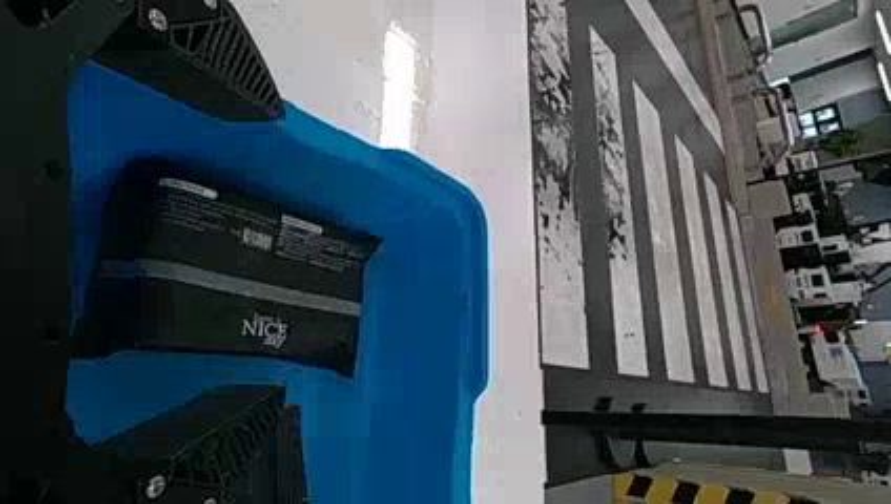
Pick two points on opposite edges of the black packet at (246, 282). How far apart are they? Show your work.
Physical size ≈ 12.8 cm
Edges: (99, 253), (361, 305)
Size in pixels = √((361 − 99)² + (305 − 253)²) = 267 px
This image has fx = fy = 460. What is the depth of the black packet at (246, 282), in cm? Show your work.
Depth = focal length × physical size / size in pixels = 460 × 12.8 / 267 = 22.1 cm
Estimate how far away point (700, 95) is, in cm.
521.6
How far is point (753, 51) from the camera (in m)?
6.547
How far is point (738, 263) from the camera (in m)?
5.035
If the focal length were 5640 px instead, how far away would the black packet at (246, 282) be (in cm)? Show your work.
Depth = focal length × physical size / size in pixels = 5640 × 12.8 / 267 = 270.4 cm
